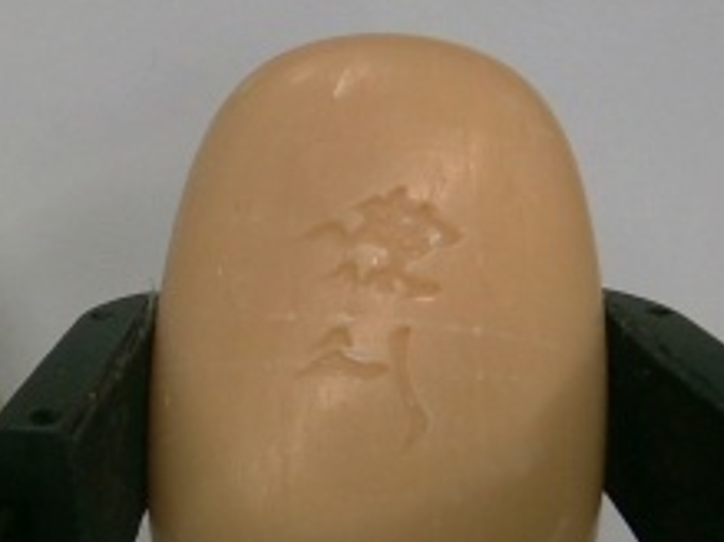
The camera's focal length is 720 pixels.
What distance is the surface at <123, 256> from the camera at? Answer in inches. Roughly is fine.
That's 8 inches.
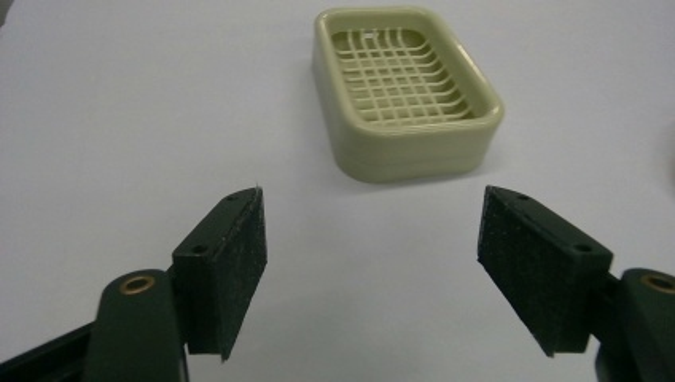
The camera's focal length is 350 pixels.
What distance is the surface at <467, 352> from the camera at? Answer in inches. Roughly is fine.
That's 5 inches.
